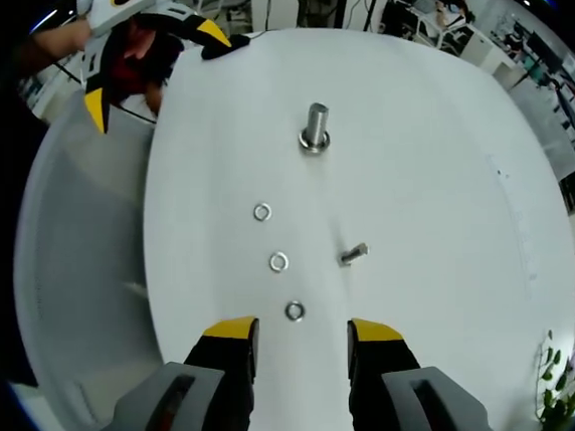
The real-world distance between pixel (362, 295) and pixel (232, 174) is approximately 19.3 centimeters.
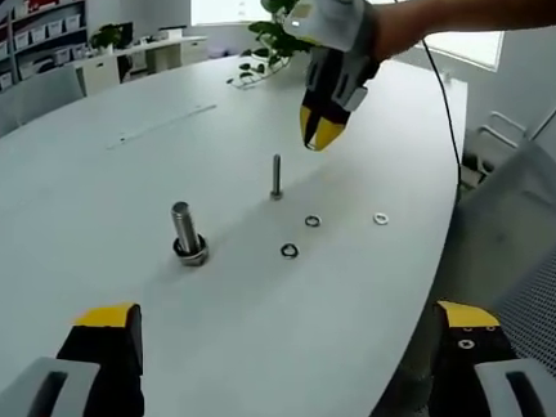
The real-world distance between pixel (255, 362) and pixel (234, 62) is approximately 129.2 centimeters.
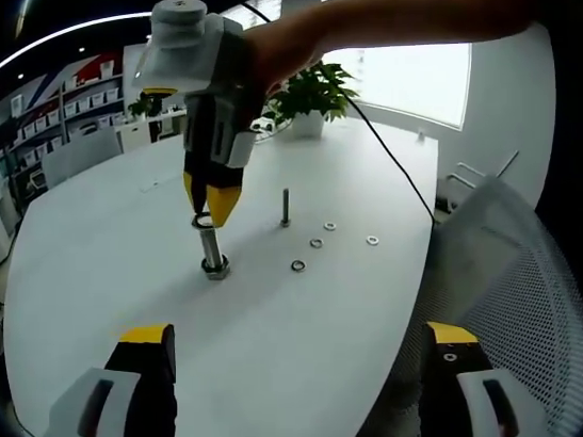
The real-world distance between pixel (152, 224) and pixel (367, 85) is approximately 254.9 centimeters.
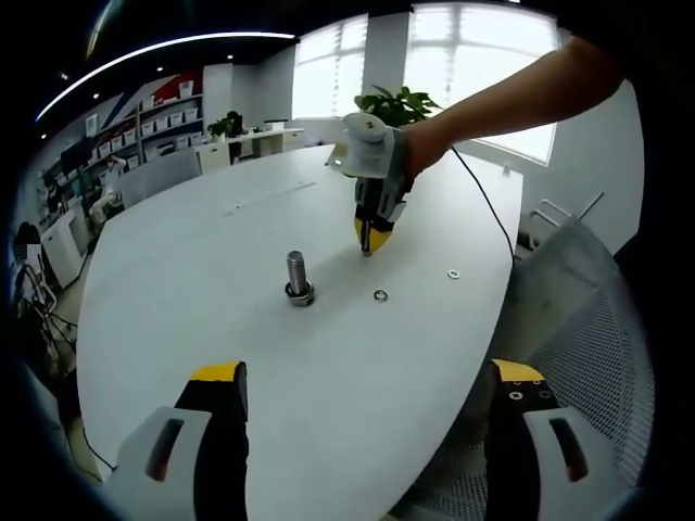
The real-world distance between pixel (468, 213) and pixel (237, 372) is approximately 61.1 centimeters.
